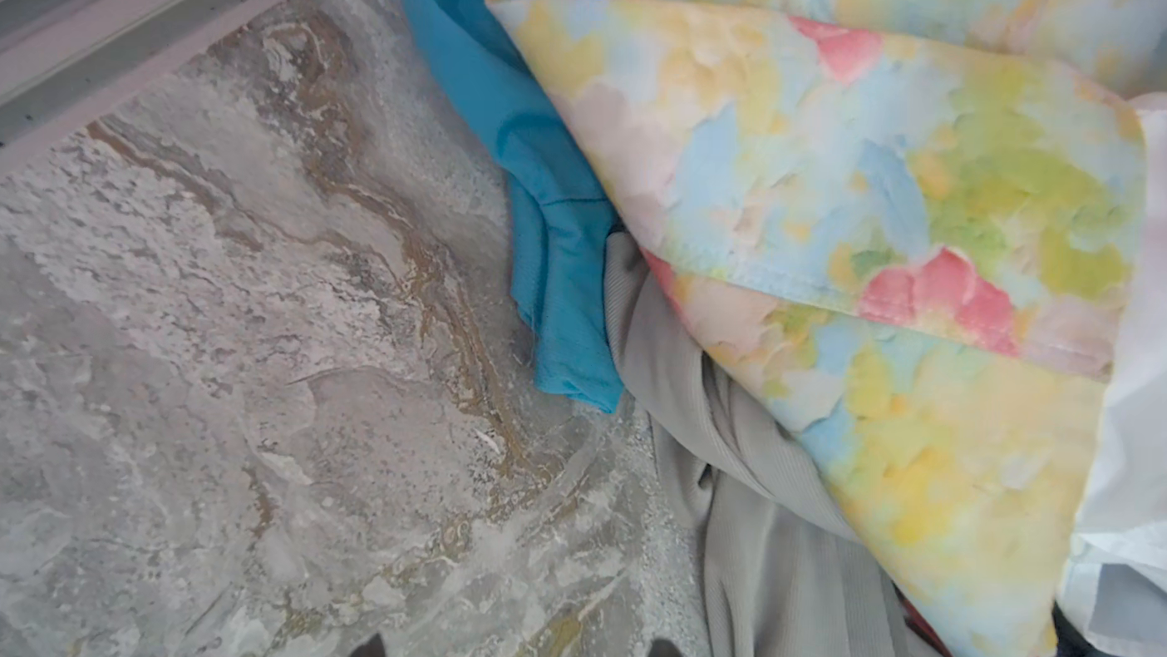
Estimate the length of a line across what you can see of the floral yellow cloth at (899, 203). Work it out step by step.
Physical size ~ 14.8 cm
Opposite edges: (549, 95), (1129, 275)
Size in pixels = sqrt((1129 - 549)**2 + (275 - 95)**2) = 607 px
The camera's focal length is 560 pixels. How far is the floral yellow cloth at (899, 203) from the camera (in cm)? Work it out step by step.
Distance from the camera = focal length * physical size / size in pixels = 560 * 14.8 / 607 = 13.7 cm
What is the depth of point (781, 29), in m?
0.14
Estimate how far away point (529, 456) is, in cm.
17.9
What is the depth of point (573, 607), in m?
0.18
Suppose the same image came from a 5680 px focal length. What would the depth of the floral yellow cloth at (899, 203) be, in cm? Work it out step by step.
Distance from the camera = focal length * physical size / size in pixels = 5680 * 14.8 / 607 = 138.5 cm
